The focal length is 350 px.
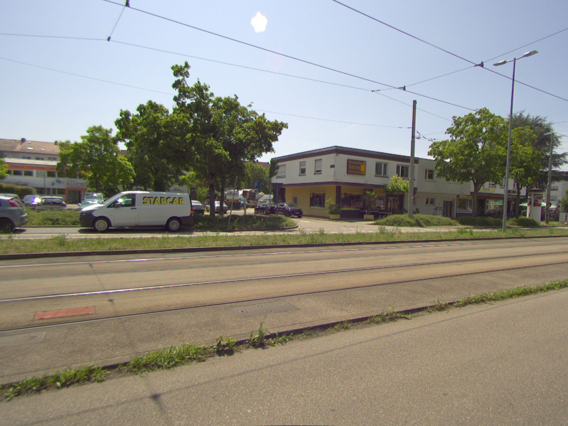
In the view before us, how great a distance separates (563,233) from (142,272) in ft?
80.7

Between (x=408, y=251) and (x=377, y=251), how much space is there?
1.20 metres

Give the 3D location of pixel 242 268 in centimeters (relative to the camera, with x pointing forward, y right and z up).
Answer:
(824, -96, -125)

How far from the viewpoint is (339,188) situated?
37.3 meters

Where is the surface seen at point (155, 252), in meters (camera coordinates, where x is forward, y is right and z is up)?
(9.98, -3.61, -1.08)

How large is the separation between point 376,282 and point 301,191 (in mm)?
36557

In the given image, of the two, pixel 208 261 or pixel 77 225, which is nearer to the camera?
pixel 208 261

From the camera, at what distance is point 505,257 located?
1083 centimetres

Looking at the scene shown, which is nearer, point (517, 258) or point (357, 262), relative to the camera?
point (357, 262)

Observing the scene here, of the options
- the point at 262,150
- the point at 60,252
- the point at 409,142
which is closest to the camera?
the point at 60,252

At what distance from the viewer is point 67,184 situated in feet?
232

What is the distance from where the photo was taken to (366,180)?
120 ft

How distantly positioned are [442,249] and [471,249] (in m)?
1.04

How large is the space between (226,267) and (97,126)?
3886cm

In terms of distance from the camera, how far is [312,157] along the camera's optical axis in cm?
3759

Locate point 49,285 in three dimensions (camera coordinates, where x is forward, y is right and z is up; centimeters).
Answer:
(627, -408, -122)

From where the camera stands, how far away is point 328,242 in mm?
12852

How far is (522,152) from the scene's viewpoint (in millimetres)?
33488

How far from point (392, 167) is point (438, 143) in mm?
5327

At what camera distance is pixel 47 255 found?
8.73 m

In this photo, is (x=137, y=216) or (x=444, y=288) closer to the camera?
(x=444, y=288)

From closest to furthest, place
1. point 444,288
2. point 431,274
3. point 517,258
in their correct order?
point 444,288 < point 431,274 < point 517,258

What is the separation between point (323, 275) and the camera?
7.72 meters
